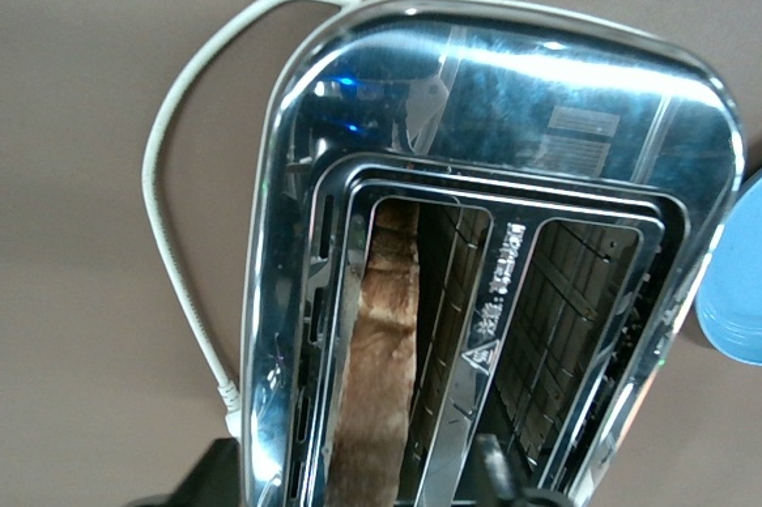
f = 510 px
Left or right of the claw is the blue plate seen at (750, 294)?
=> right
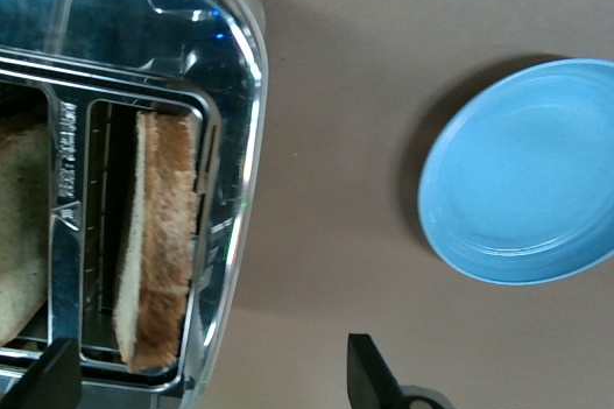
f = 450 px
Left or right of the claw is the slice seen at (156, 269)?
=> left
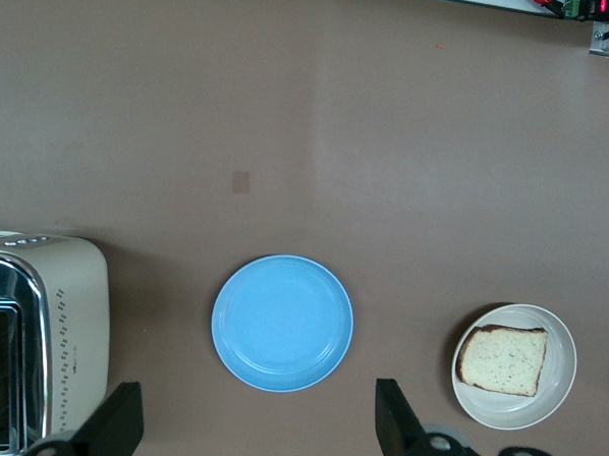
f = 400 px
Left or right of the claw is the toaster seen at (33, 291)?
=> left
